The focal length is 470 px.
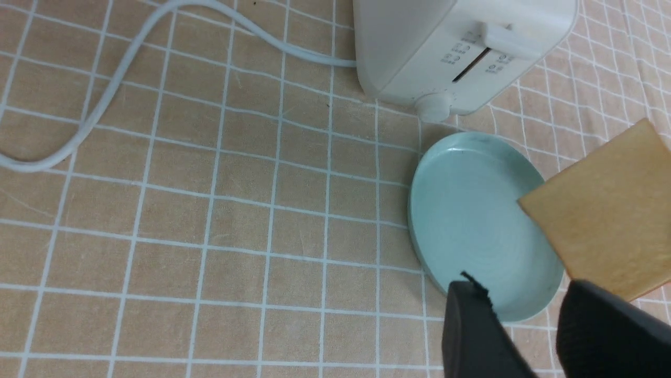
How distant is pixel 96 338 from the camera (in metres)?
0.303

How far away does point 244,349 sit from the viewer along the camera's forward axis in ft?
1.131

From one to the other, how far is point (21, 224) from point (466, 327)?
310 mm

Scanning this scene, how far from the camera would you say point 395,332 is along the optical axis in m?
0.408

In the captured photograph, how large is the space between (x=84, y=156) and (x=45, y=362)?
0.136 meters

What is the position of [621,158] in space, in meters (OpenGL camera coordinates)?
(0.217, 0.028, -0.365)

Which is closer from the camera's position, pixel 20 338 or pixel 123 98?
pixel 20 338

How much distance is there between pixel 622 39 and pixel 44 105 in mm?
823

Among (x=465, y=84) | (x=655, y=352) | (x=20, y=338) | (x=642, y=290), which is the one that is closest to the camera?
(x=655, y=352)

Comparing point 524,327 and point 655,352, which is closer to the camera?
point 655,352

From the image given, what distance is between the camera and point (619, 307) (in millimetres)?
99

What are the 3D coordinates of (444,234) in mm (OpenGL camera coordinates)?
(103, -39, -459)

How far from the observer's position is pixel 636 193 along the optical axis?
35.5 cm

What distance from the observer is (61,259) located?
0.307 m

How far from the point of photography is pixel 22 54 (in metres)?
0.332

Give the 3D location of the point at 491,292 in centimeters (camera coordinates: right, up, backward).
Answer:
(14.7, -9.4, -45.9)

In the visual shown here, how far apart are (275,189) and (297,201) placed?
0.070ft

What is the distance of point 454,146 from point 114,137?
1.051 feet

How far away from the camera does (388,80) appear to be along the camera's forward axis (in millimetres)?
406

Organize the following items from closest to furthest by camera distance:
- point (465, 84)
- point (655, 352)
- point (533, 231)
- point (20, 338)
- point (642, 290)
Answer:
point (655, 352) < point (20, 338) < point (642, 290) < point (465, 84) < point (533, 231)

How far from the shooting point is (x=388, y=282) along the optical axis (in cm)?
41.9

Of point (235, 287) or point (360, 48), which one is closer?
point (235, 287)

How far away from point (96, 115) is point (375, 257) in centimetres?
24.9
